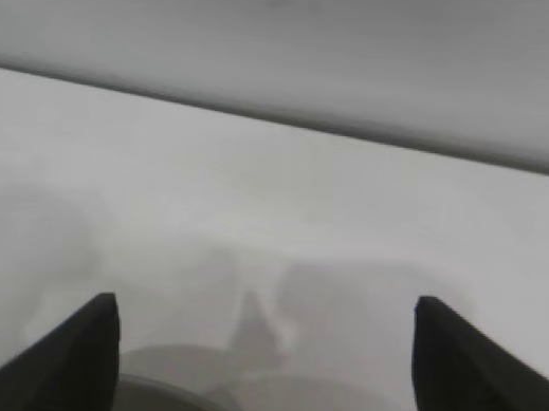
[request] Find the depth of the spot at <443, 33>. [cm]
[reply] The camera is separated from the spot at <443, 33> by 26.7 cm.
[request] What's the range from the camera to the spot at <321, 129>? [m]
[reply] The range from the camera to the spot at <321, 129> is 0.365 m.
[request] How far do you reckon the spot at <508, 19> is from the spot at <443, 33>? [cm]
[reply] The straight-line distance between the spot at <508, 19> and the spot at <443, 33> is 3.0 cm.
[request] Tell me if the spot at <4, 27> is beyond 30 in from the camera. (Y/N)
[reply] N
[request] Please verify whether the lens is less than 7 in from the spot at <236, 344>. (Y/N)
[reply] N
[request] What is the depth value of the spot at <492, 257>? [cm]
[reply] The estimated depth of the spot at <492, 257> from the camera is 29.3 cm.
